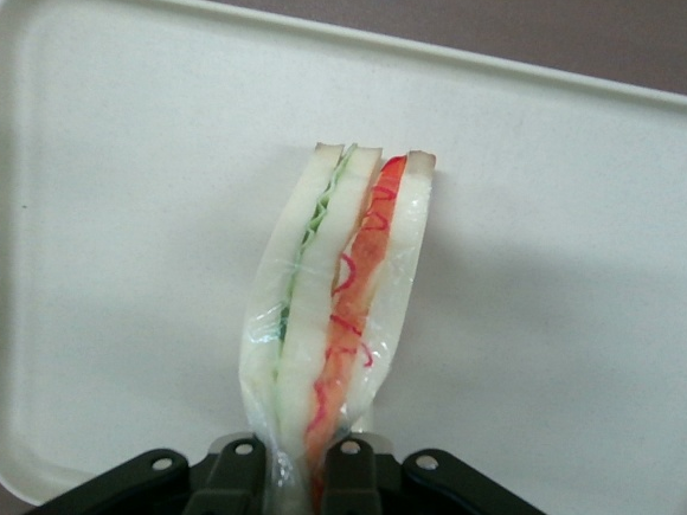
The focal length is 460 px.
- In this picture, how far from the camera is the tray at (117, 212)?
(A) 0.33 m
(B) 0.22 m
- (B)
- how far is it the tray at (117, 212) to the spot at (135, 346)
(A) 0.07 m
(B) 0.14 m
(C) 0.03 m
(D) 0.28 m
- (A)
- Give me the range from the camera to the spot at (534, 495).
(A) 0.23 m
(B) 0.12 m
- (A)
